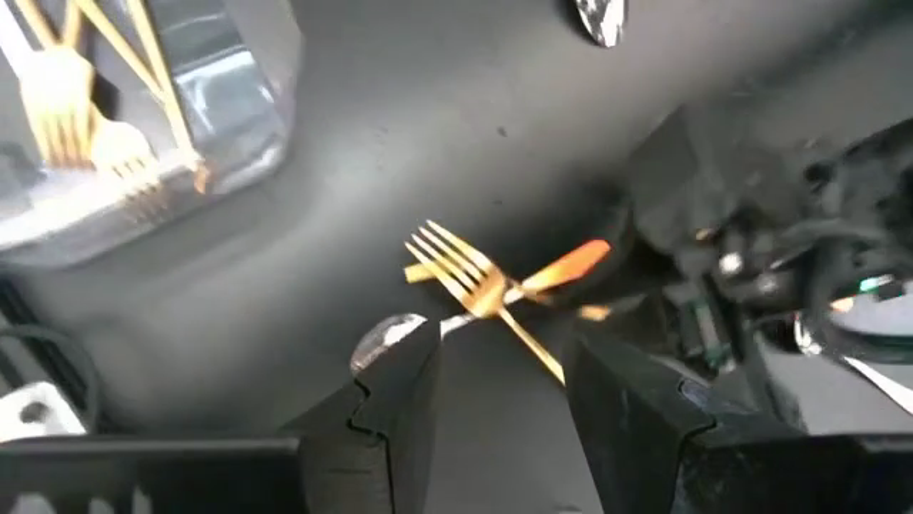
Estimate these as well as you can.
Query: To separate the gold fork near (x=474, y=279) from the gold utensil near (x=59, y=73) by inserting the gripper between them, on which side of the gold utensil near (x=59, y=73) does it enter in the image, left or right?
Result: Right.
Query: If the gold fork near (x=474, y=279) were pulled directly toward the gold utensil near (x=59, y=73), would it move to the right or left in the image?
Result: Left.
